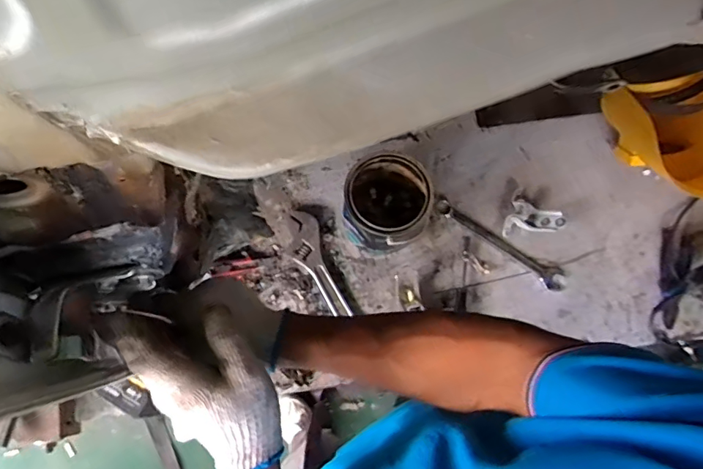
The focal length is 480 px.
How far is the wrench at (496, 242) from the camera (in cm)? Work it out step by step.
Opposite edges: (437, 197), (562, 284)
Real size across the view ≈ 30.3 cm
Apparent size = √((562 − 437)² + (284 − 197)²) = 152 px
Depth = focal length × real size / apparent size = 480 × 30.3 / 152 = 95.7 cm
